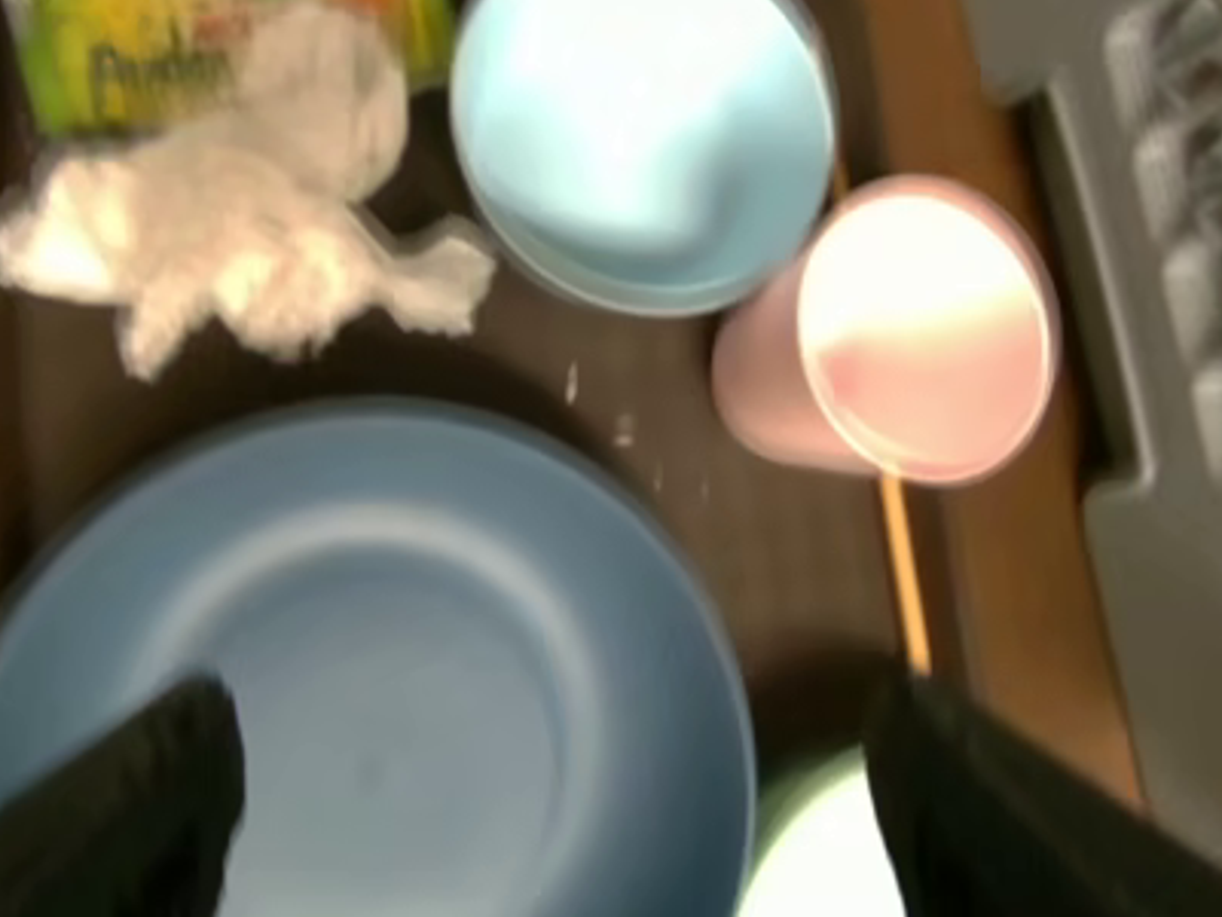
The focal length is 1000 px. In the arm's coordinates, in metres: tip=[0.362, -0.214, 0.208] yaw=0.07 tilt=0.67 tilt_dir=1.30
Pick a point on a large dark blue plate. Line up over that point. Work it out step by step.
Large dark blue plate: pixel (435, 600)
Going straight down, the gripper lands at: (358, 599)
Offset right in the image ≈ 0.023 m
Offset up in the image ≈ -0.001 m
Image right, in the arm's axes = (cos(yaw), sin(yaw)) = (cos(0.07), sin(0.07)) = (0.998, 0.070)
Image up, in the arm's axes = (-sin(yaw), cos(yaw)) = (-0.070, 0.998)
Move = offset right · image right + offset up · image up = 0.023 · (0.998, 0.070) + (-0.001) · (-0.070, 0.998) = (0.023, 0.001) m
New position = tip + move = (0.362, -0.214) + (0.023, 0.001) = (0.385, -0.213) m
Distance to move = √(0.023² + 0.001²) = 0.023 m
Lined up before the move (within 0.02 m)? 0.023 ≥ 0.02, so no
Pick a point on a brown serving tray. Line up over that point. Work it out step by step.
Brown serving tray: pixel (774, 527)
Going straight down, the gripper lands at: (358, 599)
Offset right in the image ≈ 0.137 m
Offset up in the image ≈ 0.022 m
Image right, in the arm's axes = (cos(yaw), sin(yaw)) = (cos(0.07), sin(0.07)) = (0.998, 0.070)
Image up, in the arm's axes = (-sin(yaw), cos(yaw)) = (-0.070, 0.998)
Move = offset right · image right + offset up · image up = 0.137 · (0.998, 0.070) + 0.022 · (-0.070, 0.998) = (0.135, 0.032) m
New position = tip + move = (0.362, -0.214) + (0.135, 0.032) = (0.497, -0.182) m
Distance to move = √(0.135² + 0.032²) = 0.139 m
Lined up before the move (within 0.02 m)? 0.139 ≥ 0.02, so no
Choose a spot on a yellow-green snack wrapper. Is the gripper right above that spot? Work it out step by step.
Yellow-green snack wrapper: pixel (129, 7)
Going straight down, the gripper lands at: (358, 599)
Offset right in the image ≈ -0.075 m
Offset up in the image ≈ 0.172 m
Image right, in the arm's axes = (cos(yaw), sin(yaw)) = (cos(0.07), sin(0.07)) = (0.998, 0.070)
Image up, in the arm's axes = (-sin(yaw), cos(yaw)) = (-0.070, 0.998)
Move = offset right · image right + offset up · image up = -0.075 · (0.998, 0.070) + 0.172 · (-0.070, 0.998) = (-0.087, 0.166) m
New position = tip + move = (0.362, -0.214) + (-0.087, 0.166) = (0.275, -0.048) m
Distance to move = √((-0.087)² + 0.166²) = 0.187 m
Lined up (within 0.02 m)? 0.187 ≥ 0.02, so no
